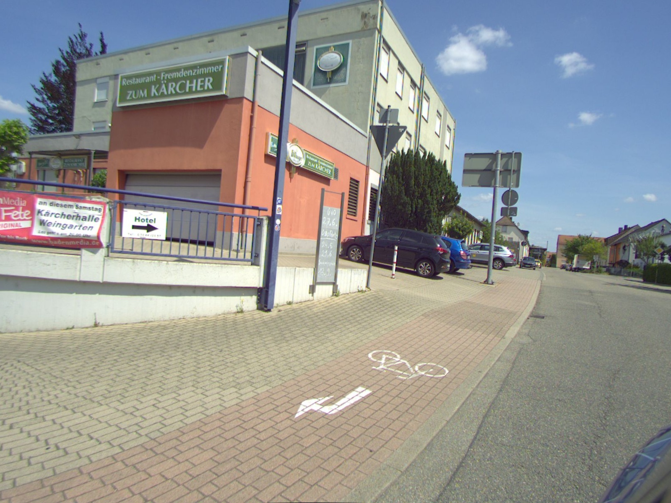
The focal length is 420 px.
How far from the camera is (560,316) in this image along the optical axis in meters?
9.80

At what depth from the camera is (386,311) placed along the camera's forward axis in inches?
295

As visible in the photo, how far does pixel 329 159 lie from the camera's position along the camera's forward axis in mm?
15224

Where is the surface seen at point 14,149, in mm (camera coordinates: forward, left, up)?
(22767, 18307, 5607)

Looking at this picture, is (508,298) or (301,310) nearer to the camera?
(301,310)

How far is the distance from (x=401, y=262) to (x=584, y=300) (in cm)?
550

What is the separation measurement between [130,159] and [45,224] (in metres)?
8.06

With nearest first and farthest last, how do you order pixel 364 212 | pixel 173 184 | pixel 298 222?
1. pixel 173 184
2. pixel 298 222
3. pixel 364 212

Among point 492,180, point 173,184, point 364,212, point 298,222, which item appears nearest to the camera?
point 173,184

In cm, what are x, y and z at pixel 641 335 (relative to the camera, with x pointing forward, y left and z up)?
(793, -559, -148)

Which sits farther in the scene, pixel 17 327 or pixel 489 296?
pixel 489 296

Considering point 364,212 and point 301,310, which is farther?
point 364,212

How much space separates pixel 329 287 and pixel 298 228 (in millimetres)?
6089

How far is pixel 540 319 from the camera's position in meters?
9.28

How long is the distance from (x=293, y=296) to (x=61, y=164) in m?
12.6

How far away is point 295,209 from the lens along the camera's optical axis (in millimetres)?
13767

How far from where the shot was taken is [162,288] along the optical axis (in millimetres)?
6203

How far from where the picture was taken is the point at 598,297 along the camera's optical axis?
45.4 feet

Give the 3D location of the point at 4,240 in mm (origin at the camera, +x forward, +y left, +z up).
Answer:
(5646, 4660, 145)

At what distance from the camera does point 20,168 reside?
25157 mm

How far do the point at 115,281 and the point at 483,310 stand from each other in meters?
7.22

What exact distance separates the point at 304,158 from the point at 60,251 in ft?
29.3

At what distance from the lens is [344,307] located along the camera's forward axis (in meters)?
7.49
